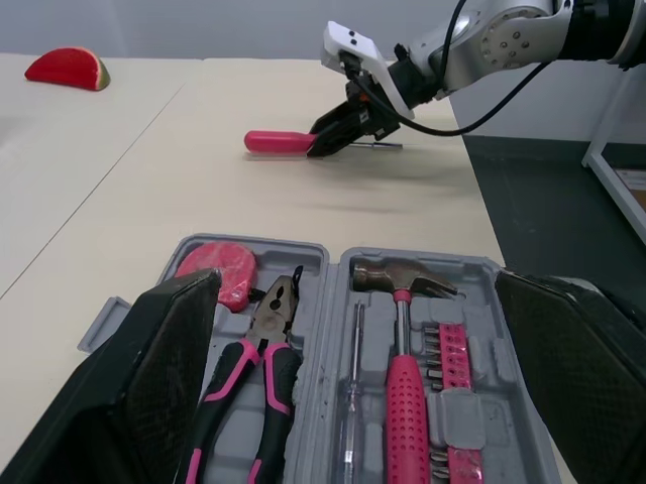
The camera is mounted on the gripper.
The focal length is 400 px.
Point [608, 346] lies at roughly 6.2 cm from the camera.
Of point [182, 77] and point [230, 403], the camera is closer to point [230, 403].
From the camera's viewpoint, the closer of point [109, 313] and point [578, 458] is point [578, 458].
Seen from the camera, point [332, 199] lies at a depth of 38.0 cm.
